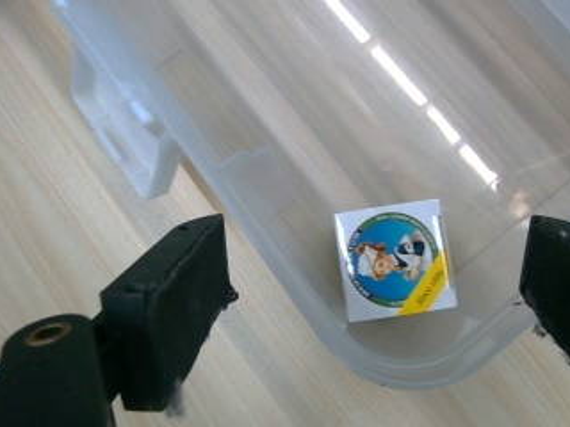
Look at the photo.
- In this image, is the small white box at column 390, row 235 narrower than 2 cm? Reply YES or NO.
- NO
